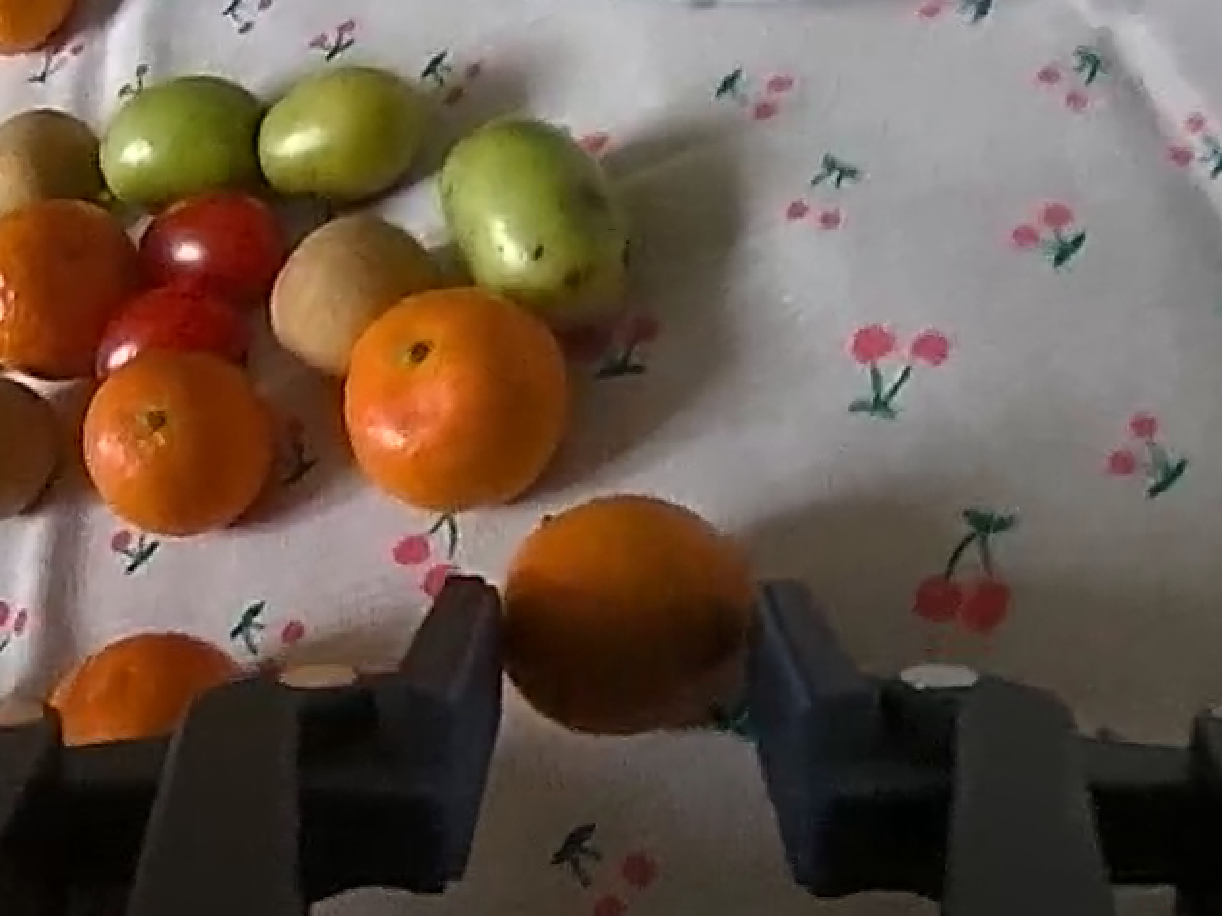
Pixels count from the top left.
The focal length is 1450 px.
object width the orange seen at (454,384) ... 0.032 m
foreground pick, the fruit seen at (626,603) vs the red tomato seen at (217,244) ... the fruit
viewer distance to the orange seen at (454,384) ... 0.196 m
